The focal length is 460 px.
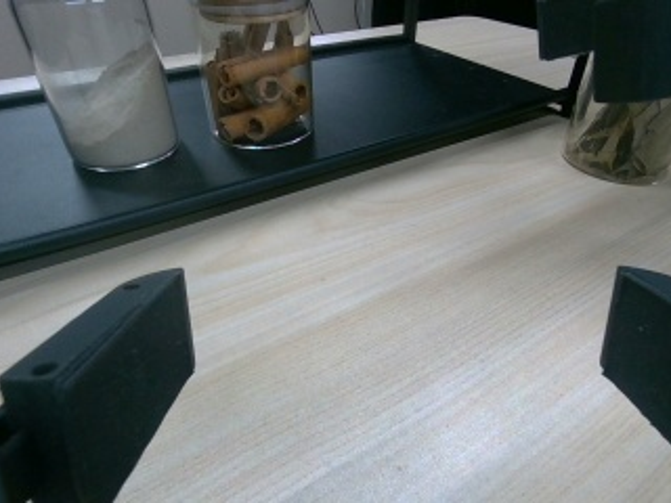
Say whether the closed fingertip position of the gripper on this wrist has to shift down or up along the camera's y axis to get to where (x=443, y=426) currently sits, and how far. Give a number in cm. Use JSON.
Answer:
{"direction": "down", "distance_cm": 4.7}

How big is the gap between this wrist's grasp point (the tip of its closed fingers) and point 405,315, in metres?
0.071

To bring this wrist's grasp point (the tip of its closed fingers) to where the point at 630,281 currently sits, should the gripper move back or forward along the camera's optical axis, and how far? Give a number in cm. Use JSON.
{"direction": "back", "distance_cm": 2.8}

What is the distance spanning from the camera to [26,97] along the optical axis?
340 millimetres

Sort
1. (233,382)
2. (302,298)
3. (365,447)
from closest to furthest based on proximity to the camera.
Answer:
(365,447) → (233,382) → (302,298)

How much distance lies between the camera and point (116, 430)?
70 mm

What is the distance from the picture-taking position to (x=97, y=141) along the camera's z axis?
9.77 inches

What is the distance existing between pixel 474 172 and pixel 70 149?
23.6 cm

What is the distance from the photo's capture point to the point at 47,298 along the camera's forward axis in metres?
0.192

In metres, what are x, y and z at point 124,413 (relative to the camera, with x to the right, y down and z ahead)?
(-0.033, 0.025, 0.072)

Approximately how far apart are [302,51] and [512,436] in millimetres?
235

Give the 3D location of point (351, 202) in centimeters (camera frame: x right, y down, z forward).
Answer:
(0.9, -2.7, 25.2)

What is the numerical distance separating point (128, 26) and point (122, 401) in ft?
0.706

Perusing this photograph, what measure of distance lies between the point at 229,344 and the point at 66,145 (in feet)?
0.565

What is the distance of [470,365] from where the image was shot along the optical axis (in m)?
0.160

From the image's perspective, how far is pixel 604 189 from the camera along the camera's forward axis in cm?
26.1

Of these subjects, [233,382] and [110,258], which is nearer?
[233,382]

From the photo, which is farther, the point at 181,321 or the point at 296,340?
the point at 296,340

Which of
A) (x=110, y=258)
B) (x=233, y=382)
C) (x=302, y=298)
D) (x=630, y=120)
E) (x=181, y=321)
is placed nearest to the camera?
(x=181, y=321)

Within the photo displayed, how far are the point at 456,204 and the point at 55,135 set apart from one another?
0.255 m

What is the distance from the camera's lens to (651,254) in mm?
210

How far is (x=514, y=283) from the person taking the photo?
19.5 cm

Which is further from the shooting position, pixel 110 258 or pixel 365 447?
pixel 110 258

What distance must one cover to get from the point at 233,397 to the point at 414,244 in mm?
112

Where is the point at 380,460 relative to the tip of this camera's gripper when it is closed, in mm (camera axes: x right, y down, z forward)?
(-3, 53, 20)

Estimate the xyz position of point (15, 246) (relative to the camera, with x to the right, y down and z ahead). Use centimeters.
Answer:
(-13.5, -0.2, 19.9)

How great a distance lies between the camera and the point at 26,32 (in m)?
0.222
